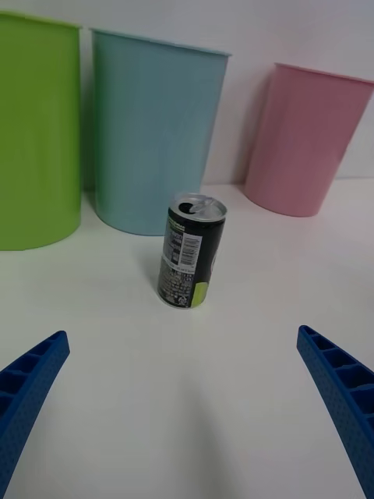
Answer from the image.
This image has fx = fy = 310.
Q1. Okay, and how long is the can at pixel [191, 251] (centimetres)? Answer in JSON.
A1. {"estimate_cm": 11.2}

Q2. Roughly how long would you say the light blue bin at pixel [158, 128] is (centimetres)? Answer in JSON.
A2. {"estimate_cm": 22.0}

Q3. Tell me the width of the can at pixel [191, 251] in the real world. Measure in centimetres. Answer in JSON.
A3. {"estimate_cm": 5.0}

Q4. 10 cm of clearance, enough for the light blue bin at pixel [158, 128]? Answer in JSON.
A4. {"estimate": false}

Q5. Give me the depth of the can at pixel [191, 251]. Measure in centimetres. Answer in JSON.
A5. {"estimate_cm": 27.1}

